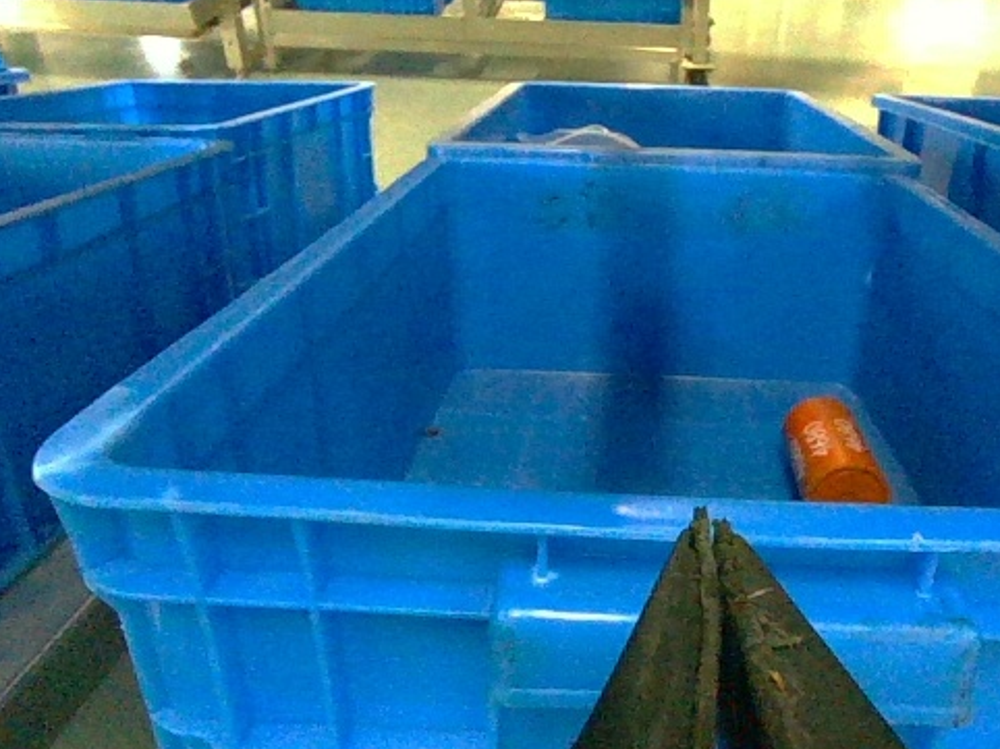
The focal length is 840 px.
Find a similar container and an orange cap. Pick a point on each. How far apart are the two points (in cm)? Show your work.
Similar container: pixel (434, 453), depth ≈ 50.5 cm
Orange cap: pixel (835, 465), depth ≈ 43.5 cm
Gap in the image plane ≈ 22.3 cm
Depth gap = 50.5 - 43.5 = 7.0 cm
Straight-line distance = √(gap in the image plane² + depth gap²) = √(22.3² + 7.0²) = 23.4 cm
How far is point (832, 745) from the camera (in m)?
0.07
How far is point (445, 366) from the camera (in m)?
0.56
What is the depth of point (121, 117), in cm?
98.5
